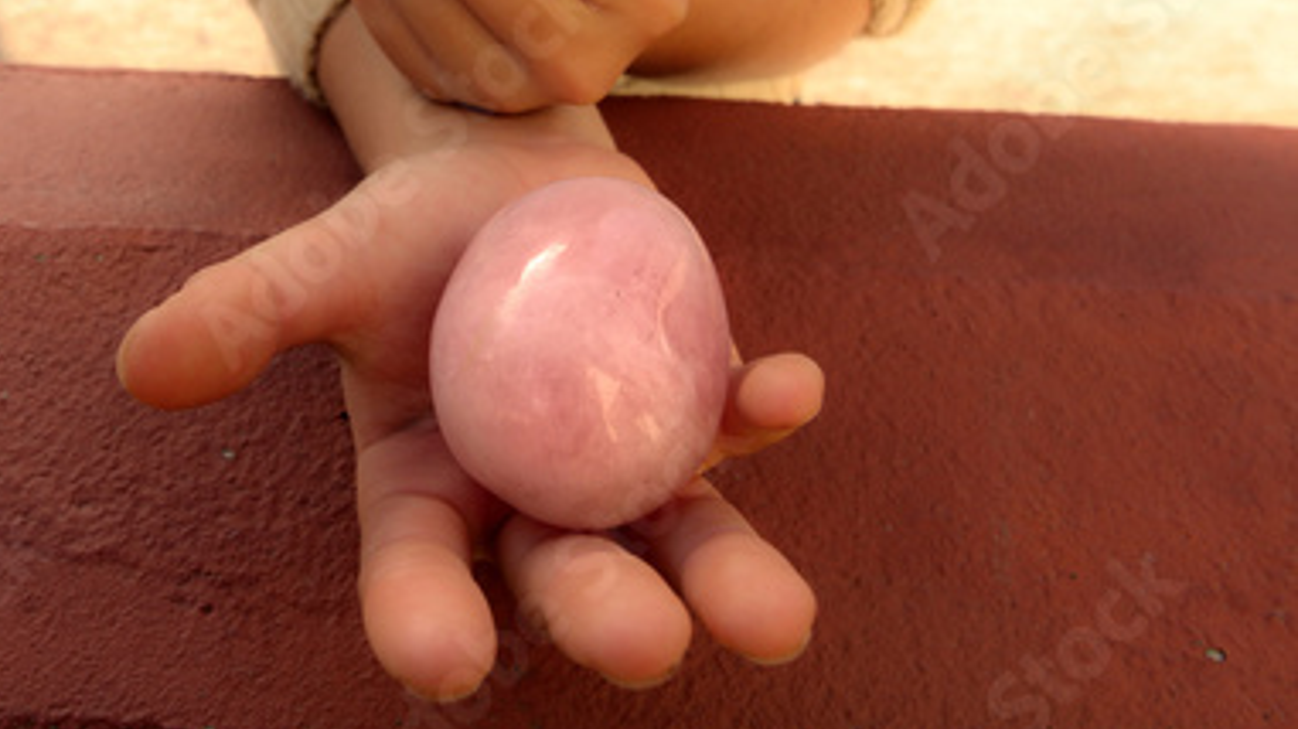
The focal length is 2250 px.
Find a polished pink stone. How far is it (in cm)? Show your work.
Position in the image: (584, 352)
Edges: (567, 526), (597, 178)
Span in pixels = sqrt((597 - 567)^2 + (526 - 178)^2) = 349 px
True span: about 6.7 cm
Depth = focal length * true span / span in pixels = 2250 * 6.7 / 349 = 43.2 cm
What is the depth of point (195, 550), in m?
0.47
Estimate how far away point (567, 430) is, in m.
0.42
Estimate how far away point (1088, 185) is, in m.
0.57
